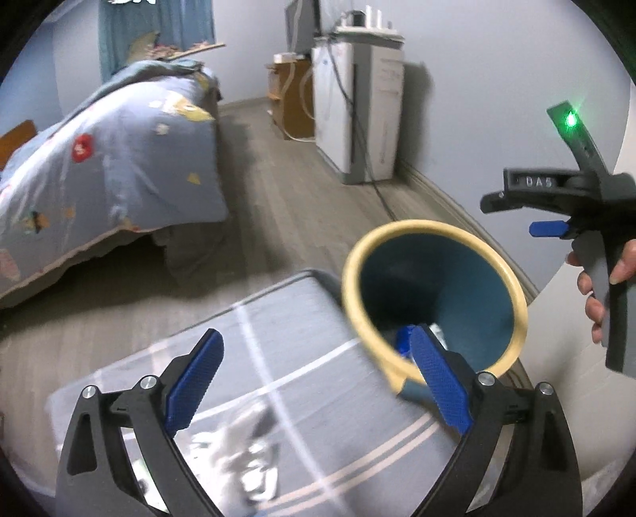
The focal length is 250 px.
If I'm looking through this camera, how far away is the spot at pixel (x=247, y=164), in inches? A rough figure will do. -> That's 44 in.
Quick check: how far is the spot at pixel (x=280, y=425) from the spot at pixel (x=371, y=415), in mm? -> I'd say 92 mm.
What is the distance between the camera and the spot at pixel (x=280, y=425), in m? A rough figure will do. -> Roughly 0.20 m.
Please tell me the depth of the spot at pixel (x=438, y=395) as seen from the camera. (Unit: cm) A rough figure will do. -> I'd say 8 cm.
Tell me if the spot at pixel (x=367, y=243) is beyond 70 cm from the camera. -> No.
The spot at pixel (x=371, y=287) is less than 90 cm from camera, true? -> Yes.
